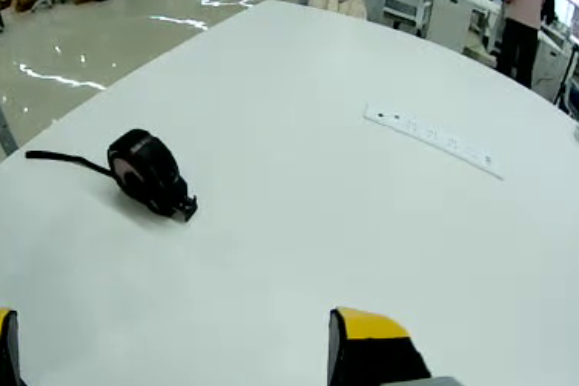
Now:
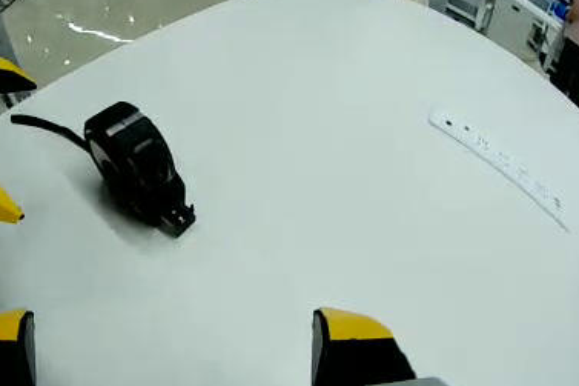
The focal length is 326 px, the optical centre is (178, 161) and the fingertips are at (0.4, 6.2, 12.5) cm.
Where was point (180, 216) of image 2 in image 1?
[186, 206]
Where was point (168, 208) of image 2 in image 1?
[177, 201]
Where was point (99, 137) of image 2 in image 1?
[124, 155]
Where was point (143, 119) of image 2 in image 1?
[154, 139]
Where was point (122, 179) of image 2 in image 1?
[144, 183]
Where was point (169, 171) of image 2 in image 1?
[176, 174]
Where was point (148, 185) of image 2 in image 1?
[164, 185]
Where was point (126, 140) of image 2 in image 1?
[146, 154]
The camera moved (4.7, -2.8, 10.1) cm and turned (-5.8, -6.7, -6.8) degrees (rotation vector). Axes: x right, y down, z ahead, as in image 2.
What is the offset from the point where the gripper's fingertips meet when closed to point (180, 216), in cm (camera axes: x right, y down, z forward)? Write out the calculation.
Match in image 1: (186, 206)
Lens distortion: small
With the camera's turn undone = (186, 206) rotated by (5.8, 6.7, 6.8) degrees = (221, 176)
Shift in x = 221 - 180 = 41 px
Pixels from centre = 221 - 178 = 43 px
Depth = (focal length * move right - pixels from centre * move ahead) / shift = (326 * 4.7 - 43 * 10.1) / 41 = (1532.2 - 434.3) / 41 = 1097.9 / 41 = 26.8 cm
Right of the camera = (x - centre x) * depth / focal length = (180 - 178) * 26.8 / 326 = 0.2 cm
Down from the camera = (y - centre y) * depth / focal length = (216 - 161) * 26.8 / 326 = 4.5 cm
From the fingertips = (right, down, depth) - fingertips = (0.2, 4.5, 26.8) - (0.4, 6.2, 12.5) = (-0.2, -1.7, 14.3) cm
Between the fingers? no
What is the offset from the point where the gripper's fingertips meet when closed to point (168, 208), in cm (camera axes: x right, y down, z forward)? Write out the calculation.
Match in image 1: (177, 201)
Lens distortion: small
With the camera's turn undone = (177, 201) rotated by (5.8, 6.7, 6.8) degrees = (212, 170)
Shift in x = 212 - 168 = 44 px
Pixels from centre = 212 - 178 = 34 px
Depth = (focal length * move right - pixels from centre * move ahead) / shift = (326 * 4.7 - 34 * 10.1) / 44 = (1532.2 - 343.4) / 44 = 1188.8 / 44 = 27.0 cm
Right of the camera = (x - centre x) * depth / focal length = (168 - 178) * 27.0 / 326 = -0.8 cm
Down from the camera = (y - centre y) * depth / focal length = (208 - 161) * 27.0 / 326 = 3.9 cm
From the fingertips = (right, down, depth) - fingertips = (-0.8, 3.9, 27.0) - (0.4, 6.2, 12.5) = (-1.2, -2.3, 14.5) cm
Between the fingers? no
